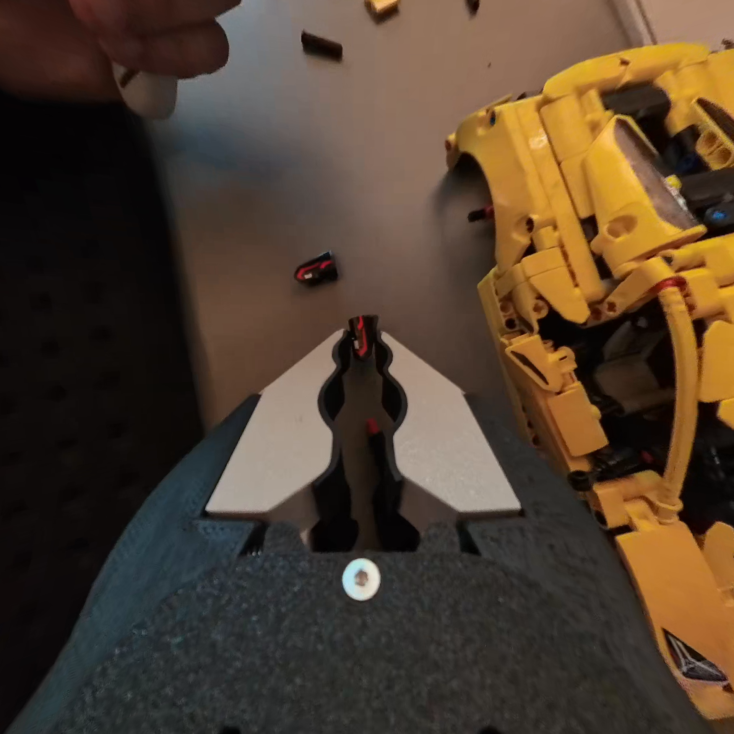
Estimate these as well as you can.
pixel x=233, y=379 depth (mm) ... 158
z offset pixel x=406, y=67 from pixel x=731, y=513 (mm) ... 70
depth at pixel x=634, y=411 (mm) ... 127
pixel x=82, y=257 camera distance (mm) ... 143
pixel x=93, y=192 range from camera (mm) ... 148
